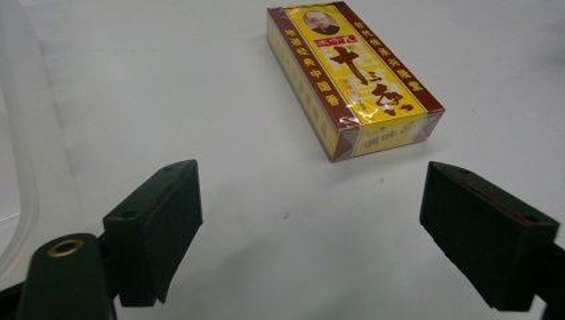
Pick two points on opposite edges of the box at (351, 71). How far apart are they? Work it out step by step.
Actual size ≈ 6.2 cm
Opposite edges: (299, 99), (391, 51)
Size in pixels = √((391 − 299)² + (99 − 51)²) = 104 px
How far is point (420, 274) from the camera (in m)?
0.114
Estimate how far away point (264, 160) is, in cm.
14.5
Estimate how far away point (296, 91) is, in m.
0.174
